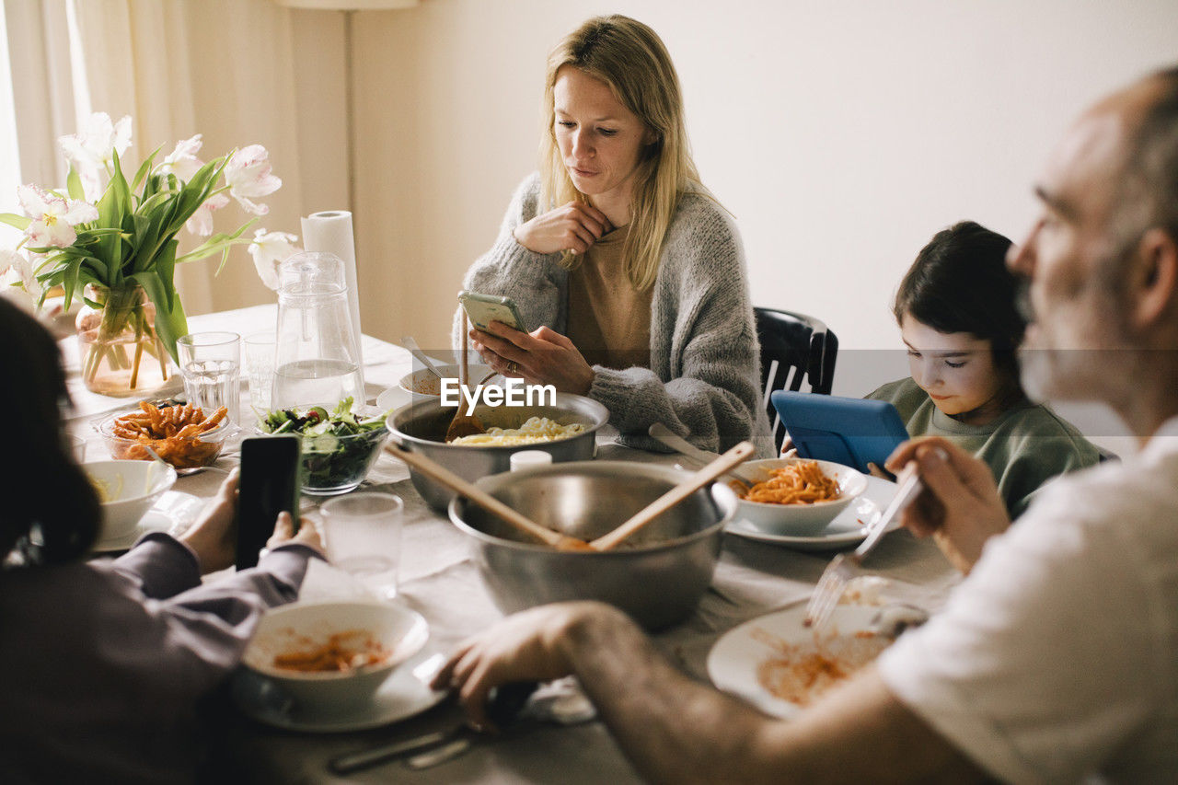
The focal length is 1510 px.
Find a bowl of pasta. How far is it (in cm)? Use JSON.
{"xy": [499, 440], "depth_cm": 191.9}
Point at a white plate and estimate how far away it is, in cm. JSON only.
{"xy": [343, 721], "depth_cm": 141.7}
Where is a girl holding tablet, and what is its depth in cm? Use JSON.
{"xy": [975, 365], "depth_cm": 217.8}
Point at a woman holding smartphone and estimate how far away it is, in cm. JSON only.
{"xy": [626, 256], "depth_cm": 258.6}
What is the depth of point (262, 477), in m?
1.705
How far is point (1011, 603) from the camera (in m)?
1.219
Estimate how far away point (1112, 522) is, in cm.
121.4
